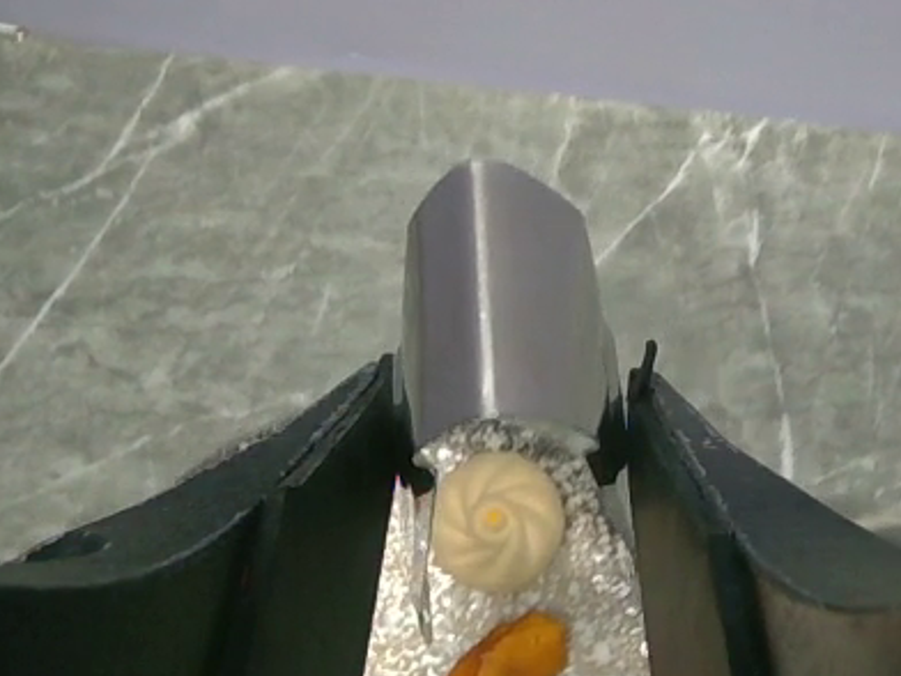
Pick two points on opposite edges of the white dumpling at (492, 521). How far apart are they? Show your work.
True size ≈ 5.5 cm
Opposite edges: (435, 521), (564, 521)
Apparent size = 564 - 435 = 129 px
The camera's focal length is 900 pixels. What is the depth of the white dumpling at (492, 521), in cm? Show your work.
Depth = focal length · true size / apparent size = 900 · 5.5 / 129 = 38.4 cm
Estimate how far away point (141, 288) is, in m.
0.45
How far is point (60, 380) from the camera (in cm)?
43.3
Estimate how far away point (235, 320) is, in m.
0.45
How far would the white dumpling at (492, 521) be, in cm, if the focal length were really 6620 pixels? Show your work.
Depth = focal length · true size / apparent size = 6620 · 5.5 / 129 = 282.2 cm
